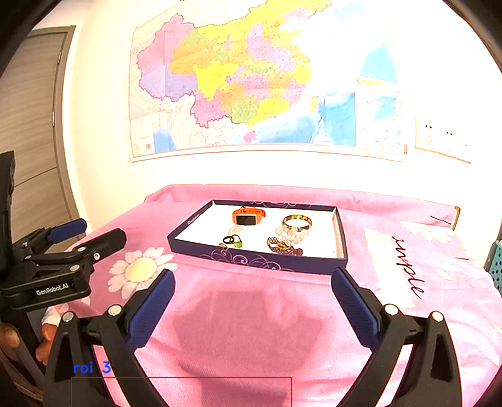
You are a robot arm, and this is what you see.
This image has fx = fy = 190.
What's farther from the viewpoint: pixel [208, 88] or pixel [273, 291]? pixel [208, 88]
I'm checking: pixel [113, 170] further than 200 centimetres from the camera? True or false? False
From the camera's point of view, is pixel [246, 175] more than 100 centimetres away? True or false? False
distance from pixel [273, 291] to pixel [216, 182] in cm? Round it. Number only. 41
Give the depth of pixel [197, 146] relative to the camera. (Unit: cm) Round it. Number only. 54
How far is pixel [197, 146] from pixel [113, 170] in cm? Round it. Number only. 51
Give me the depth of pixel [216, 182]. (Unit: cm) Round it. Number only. 57
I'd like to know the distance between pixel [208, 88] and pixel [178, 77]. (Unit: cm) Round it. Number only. 13
